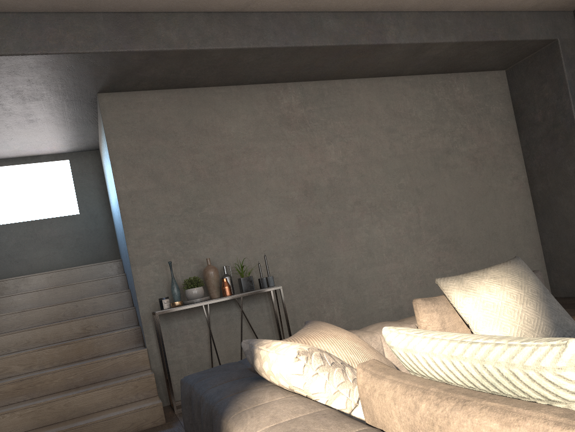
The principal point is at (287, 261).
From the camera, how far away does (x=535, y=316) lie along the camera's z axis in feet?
7.31

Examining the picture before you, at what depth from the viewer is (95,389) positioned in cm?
380

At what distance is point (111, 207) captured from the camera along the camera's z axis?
5640 millimetres

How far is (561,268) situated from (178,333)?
14.2 feet

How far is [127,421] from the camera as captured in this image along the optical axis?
11.8ft

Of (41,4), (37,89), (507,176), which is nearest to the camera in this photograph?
(41,4)

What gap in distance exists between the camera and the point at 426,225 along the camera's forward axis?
5.34 metres

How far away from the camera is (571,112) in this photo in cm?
522

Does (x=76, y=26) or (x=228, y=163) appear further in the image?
(x=228, y=163)

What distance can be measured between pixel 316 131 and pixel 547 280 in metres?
3.29

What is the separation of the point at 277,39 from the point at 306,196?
4.77ft

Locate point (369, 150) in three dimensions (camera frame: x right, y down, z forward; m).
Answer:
(0.85, -1.16, 5.17)

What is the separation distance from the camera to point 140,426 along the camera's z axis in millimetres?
3627

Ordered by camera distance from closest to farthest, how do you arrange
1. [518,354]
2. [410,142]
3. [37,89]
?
[518,354] → [37,89] → [410,142]

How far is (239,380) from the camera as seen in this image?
68.8 inches

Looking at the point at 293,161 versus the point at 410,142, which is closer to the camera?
the point at 293,161

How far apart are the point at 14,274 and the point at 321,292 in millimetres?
3379

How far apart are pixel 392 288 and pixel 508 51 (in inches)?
111

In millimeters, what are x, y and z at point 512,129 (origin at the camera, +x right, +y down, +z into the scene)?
(2667, -1557, 5866)

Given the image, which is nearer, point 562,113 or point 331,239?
point 331,239

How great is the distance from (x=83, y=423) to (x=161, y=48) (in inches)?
111

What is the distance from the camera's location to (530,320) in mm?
2211

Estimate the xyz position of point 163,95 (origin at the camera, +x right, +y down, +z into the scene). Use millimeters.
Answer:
(-1118, -1498, 4477)
